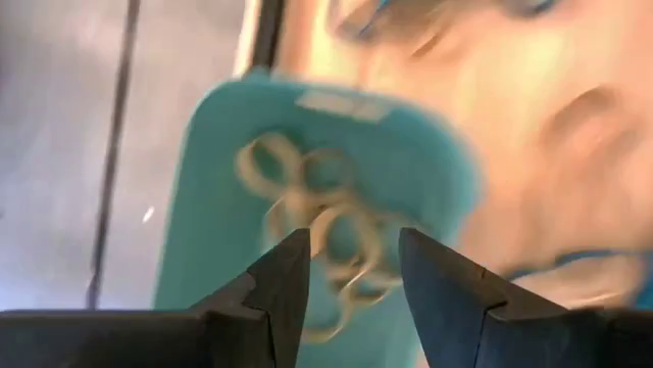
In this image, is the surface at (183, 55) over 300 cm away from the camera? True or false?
false
